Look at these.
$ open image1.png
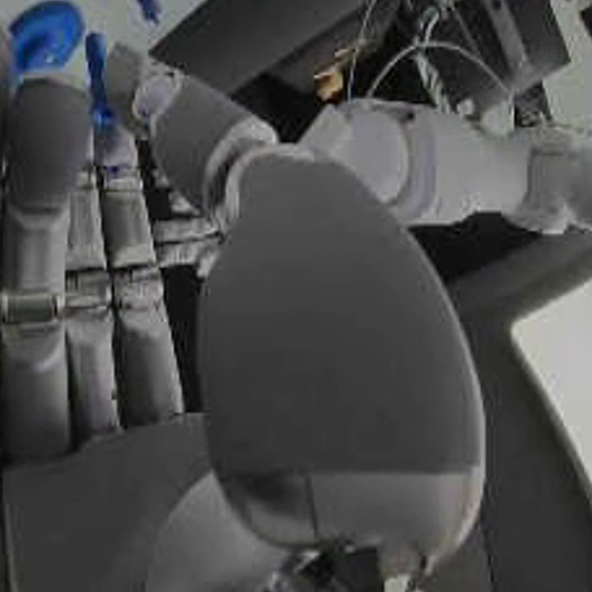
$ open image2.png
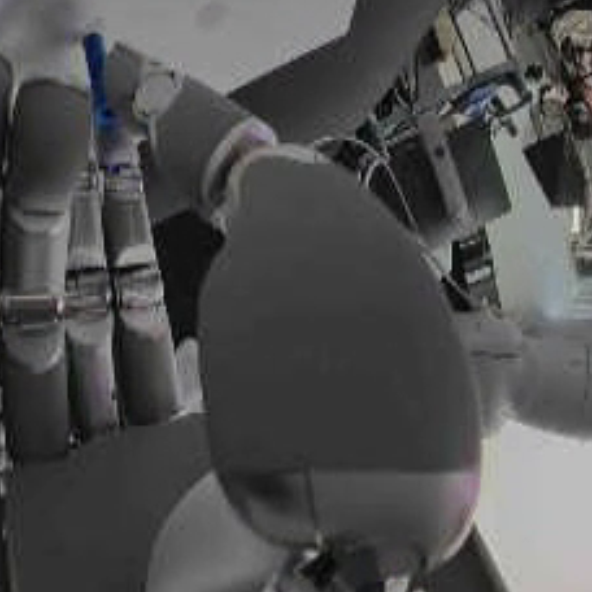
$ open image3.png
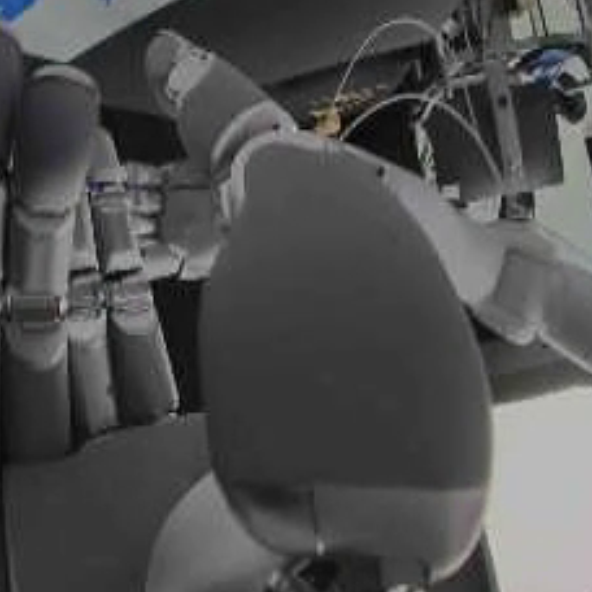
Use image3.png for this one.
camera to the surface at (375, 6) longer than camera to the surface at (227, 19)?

Yep.

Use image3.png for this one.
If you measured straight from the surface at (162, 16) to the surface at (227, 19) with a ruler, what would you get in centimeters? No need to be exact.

8

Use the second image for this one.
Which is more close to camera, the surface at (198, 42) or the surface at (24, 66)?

surface at (24, 66)

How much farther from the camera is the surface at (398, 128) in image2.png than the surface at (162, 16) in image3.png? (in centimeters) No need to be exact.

96

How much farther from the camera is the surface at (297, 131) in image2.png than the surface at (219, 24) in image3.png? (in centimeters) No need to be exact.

10

